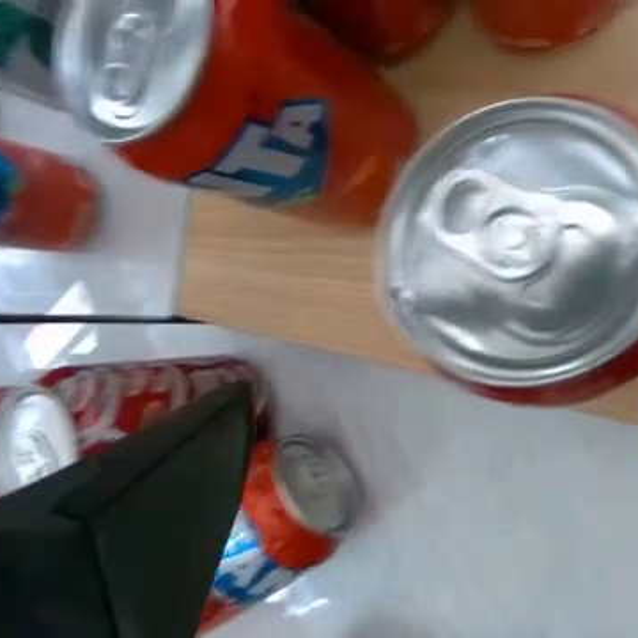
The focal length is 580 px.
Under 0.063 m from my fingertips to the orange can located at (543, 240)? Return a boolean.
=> true
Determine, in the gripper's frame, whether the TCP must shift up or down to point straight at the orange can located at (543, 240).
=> up
